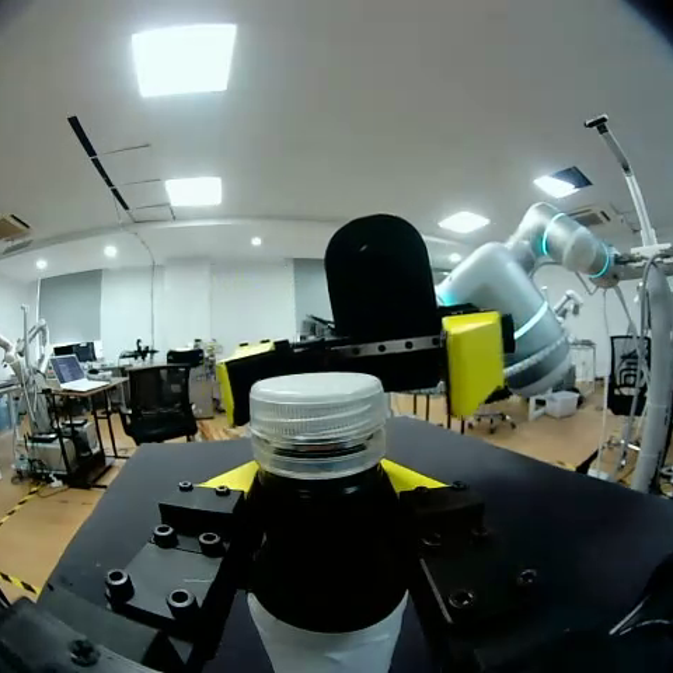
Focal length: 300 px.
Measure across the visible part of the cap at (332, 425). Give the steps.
True size ~ 4.1 cm
Edges: (250, 425), (383, 425)
Apparent size = 383 - 250 = 133 px
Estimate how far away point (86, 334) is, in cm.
341.4
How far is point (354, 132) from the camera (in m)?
1.661
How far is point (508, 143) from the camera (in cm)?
152.0
